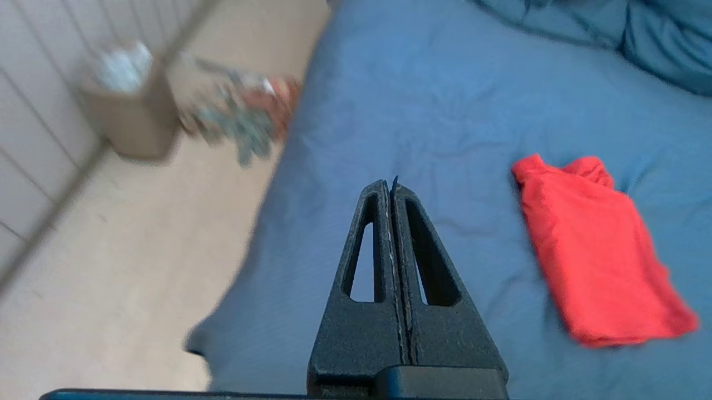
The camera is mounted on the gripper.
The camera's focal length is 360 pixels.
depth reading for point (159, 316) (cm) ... 95.2
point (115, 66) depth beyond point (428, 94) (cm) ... 29.9
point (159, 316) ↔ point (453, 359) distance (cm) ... 106.7
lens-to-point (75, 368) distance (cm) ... 85.3
